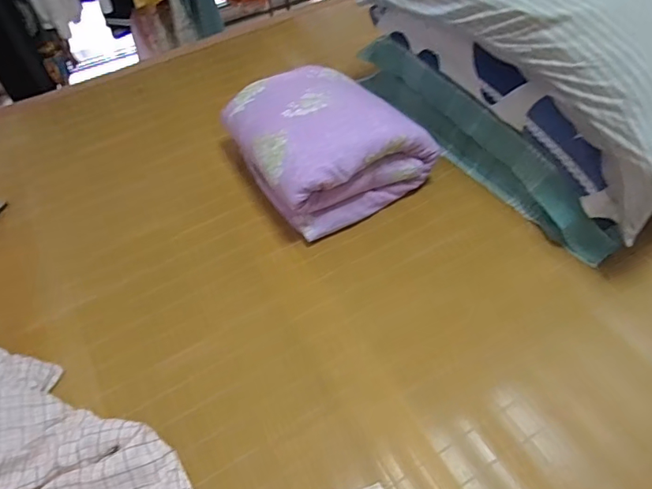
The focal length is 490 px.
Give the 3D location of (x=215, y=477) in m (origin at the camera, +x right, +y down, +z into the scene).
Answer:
(-0.151, 0.318, 0.663)

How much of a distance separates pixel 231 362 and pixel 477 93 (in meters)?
0.683

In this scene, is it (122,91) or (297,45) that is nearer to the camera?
(122,91)

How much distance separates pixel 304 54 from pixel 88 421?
3.854 feet

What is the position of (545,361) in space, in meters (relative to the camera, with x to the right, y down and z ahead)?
(0.337, 0.180, 0.746)

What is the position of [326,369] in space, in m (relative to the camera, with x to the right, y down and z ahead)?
(0.001, 0.197, 0.766)

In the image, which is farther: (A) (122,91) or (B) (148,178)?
(A) (122,91)

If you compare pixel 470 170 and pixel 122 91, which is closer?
pixel 470 170

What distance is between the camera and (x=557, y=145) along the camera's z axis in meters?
0.834

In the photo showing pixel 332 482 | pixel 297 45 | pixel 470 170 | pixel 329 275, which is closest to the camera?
pixel 332 482

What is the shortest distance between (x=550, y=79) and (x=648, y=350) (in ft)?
1.481

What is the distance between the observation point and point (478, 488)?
25.41 inches

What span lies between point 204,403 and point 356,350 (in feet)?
0.818

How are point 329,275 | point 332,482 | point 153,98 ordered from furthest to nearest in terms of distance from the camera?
point 153,98
point 329,275
point 332,482

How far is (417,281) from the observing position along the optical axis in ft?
2.833

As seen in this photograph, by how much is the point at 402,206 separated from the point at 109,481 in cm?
68.9

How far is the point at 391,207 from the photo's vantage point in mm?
1004

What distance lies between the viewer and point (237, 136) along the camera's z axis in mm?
1001

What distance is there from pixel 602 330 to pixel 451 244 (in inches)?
11.07

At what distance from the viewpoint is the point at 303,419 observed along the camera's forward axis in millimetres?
710

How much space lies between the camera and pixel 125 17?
164.8 centimetres

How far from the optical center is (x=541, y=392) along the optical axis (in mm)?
721

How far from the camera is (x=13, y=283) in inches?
36.37
